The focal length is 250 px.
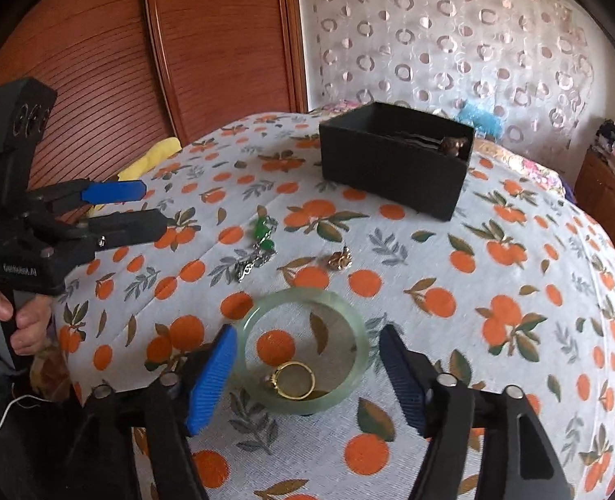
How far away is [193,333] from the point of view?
134 millimetres

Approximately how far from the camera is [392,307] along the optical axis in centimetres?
13.8

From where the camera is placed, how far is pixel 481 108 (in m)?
1.33

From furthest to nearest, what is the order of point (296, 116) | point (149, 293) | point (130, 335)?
point (296, 116) → point (149, 293) → point (130, 335)

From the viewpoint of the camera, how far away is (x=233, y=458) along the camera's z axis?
85 mm

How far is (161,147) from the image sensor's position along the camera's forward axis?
21.22 inches

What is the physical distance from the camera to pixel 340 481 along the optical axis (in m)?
0.07

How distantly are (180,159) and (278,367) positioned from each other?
0.34 m

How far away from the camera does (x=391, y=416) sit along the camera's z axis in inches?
3.75

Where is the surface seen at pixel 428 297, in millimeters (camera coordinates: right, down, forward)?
(75, 28, 140)

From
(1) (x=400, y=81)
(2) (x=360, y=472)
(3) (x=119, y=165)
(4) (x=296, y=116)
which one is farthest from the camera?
(1) (x=400, y=81)

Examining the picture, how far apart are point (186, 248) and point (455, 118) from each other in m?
2.05

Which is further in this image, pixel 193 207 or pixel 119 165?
pixel 119 165

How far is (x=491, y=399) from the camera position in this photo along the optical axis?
58 mm

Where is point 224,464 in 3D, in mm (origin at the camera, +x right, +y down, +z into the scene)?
(-40, 101, 82)

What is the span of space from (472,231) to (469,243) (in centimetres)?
1.7

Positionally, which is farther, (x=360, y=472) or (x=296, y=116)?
(x=296, y=116)

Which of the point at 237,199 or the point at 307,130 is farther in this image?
the point at 307,130

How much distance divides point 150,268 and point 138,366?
0.275ft

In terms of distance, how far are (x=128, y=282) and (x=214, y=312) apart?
0.09 metres

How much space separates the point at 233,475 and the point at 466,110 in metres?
2.16

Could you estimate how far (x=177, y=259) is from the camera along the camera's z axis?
17.9 cm

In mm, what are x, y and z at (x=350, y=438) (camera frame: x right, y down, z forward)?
(20, 86, 90)
